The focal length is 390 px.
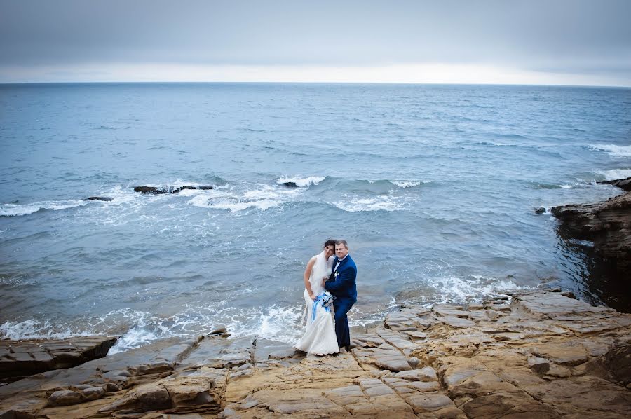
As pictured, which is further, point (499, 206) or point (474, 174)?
point (474, 174)

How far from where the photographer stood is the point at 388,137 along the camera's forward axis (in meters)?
53.1

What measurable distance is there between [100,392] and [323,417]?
4867 mm

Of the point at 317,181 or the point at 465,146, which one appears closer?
the point at 317,181

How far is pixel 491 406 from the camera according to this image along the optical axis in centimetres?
540

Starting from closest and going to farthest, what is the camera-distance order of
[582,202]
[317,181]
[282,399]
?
[282,399], [582,202], [317,181]

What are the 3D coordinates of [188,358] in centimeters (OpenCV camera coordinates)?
(-324, 382, 995)

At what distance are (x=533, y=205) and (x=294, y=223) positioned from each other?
15.4 metres

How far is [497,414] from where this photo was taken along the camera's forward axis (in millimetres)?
5219

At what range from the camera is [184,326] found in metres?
12.8

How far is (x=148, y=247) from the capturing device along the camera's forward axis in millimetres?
19000

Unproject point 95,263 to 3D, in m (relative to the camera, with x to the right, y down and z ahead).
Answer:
(-9.85, 2.40, 17.41)

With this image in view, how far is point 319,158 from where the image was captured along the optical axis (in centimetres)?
3969

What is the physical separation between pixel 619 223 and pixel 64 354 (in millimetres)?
21219

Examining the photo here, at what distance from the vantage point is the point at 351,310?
44.5ft

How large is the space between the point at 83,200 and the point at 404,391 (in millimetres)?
26436

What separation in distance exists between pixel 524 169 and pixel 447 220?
56.4ft

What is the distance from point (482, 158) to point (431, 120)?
36.7 m

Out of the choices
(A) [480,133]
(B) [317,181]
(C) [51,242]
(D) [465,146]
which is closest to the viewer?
(C) [51,242]

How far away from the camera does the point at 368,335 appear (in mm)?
10172

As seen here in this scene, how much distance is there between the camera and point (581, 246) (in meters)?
18.5

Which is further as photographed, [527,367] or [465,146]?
[465,146]

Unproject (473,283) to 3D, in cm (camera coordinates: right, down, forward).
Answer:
(632, 296, 1554)
